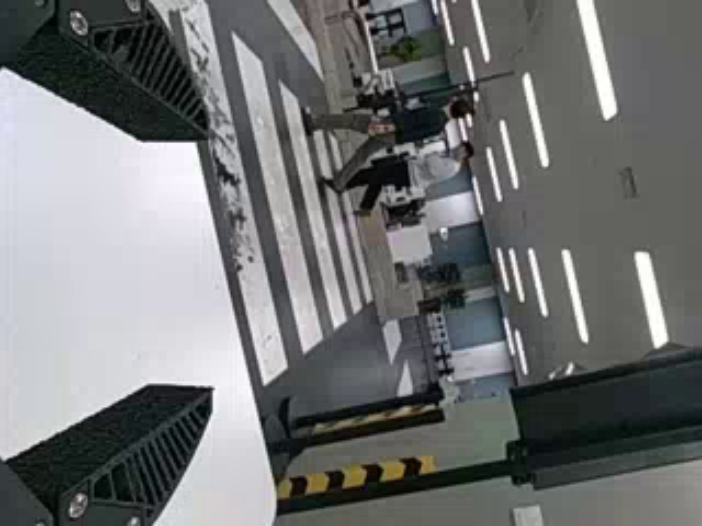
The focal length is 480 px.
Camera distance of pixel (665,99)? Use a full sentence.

From where the picture was taken, pixel (665,99) is about 9.7 feet away.

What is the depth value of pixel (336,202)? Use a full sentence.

Pixel (336,202) appears at a camera distance of 18.0 feet.

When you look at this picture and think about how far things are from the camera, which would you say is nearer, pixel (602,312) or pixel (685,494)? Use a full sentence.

Between pixel (602,312) and pixel (685,494), the one more in the foreground is pixel (685,494).

